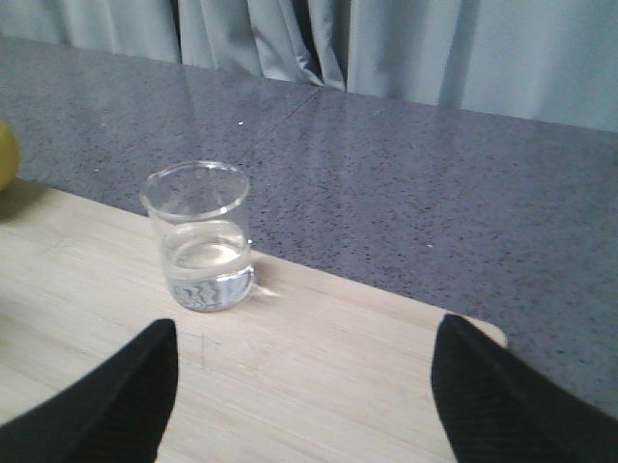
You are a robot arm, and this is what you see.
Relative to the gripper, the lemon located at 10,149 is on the left.
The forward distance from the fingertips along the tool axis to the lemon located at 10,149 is 7.8in.
